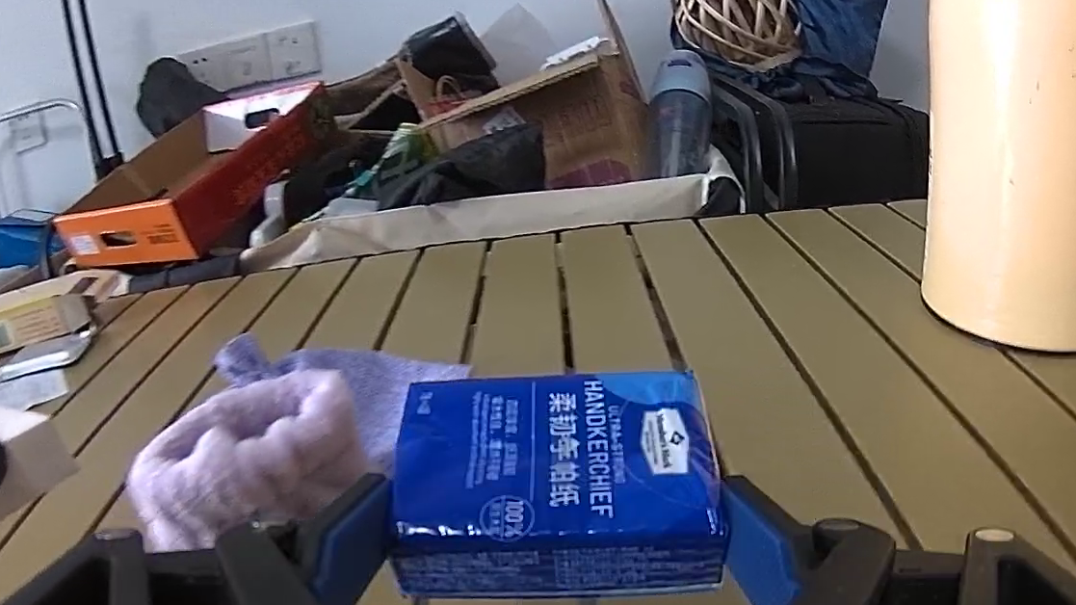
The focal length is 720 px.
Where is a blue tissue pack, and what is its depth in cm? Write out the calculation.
Position in the image: (583, 483)
Endpoints: (393, 491), (719, 479)
Span in pixels = sqrt((719 - 393)**2 + (491 - 479)**2) = 326 px
Physical span ~ 6.4 cm
Depth = focal length * physical span / span in pixels = 720 * 6.4 / 326 = 14.1 cm
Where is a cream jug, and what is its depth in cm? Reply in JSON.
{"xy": [1043, 48], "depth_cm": 27.5}
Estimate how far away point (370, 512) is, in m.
0.123
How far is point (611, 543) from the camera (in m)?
0.126
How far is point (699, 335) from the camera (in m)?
0.409
